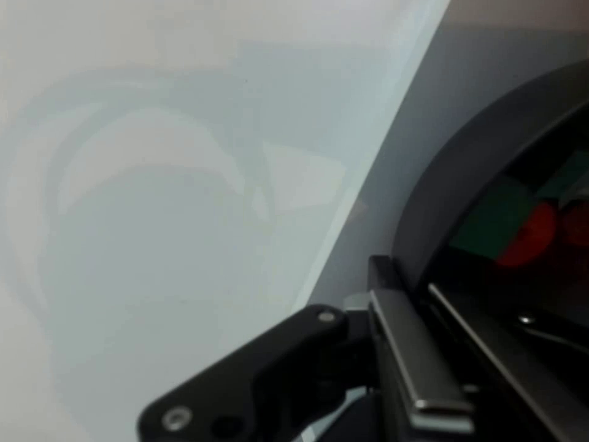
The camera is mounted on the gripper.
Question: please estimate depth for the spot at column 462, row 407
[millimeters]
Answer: The spot at column 462, row 407 sits about 87 millimeters away.

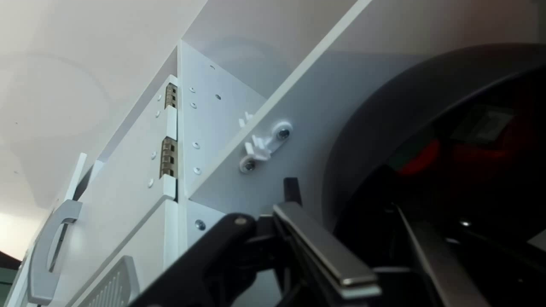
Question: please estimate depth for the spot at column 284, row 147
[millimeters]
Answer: The spot at column 284, row 147 sits about 191 millimeters away.

